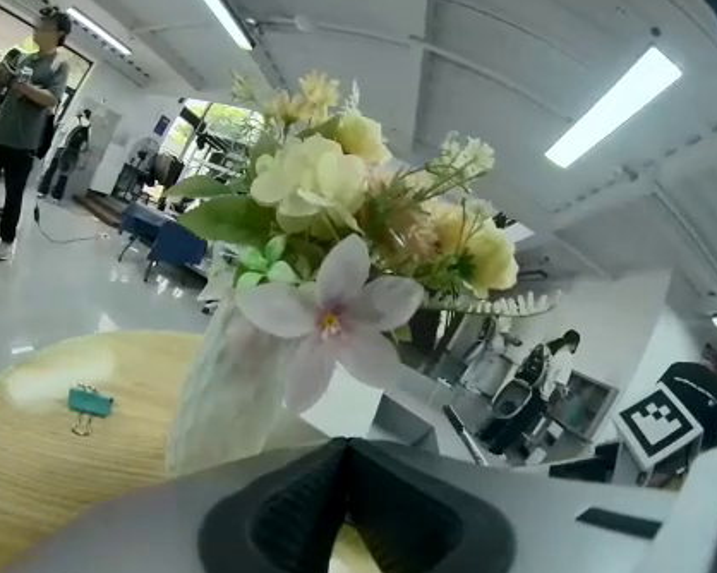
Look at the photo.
Along the camera's viewing axis, the vase at (235, 386) is 0.13 m out.
From the viewpoint, pixel (189, 251) is farther than pixel (278, 98) by approximately 2.18 m.
From the viewpoint of this photo, pixel (433, 383) is 3.02 m away.
From the lens, pixel (400, 155) is about 3.10 m away.
Relative to the camera, pixel (357, 333) sits at a depth of 0.11 m.
The real-world distance between the vase at (235, 386) and pixel (278, 98) is approximately 0.18 m.
By my estimate, pixel (218, 139) is 2.98 m from the camera.
Along the camera's viewing axis, pixel (350, 225) is 0.10 m out.
